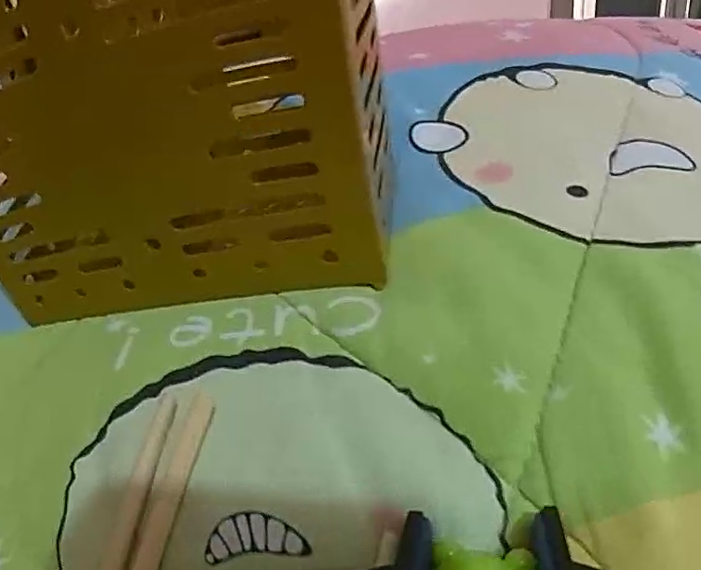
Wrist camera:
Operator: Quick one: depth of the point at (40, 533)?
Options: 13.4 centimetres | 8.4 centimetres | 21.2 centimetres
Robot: 13.4 centimetres
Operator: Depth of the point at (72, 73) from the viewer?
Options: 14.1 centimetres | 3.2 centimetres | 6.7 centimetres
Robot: 14.1 centimetres
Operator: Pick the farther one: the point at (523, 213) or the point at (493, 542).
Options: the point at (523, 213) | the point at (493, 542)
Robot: the point at (523, 213)
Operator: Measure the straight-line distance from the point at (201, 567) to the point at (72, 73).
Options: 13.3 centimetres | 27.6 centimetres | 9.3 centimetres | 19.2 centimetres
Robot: 13.3 centimetres
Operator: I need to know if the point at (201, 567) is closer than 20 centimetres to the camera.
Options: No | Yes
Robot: Yes
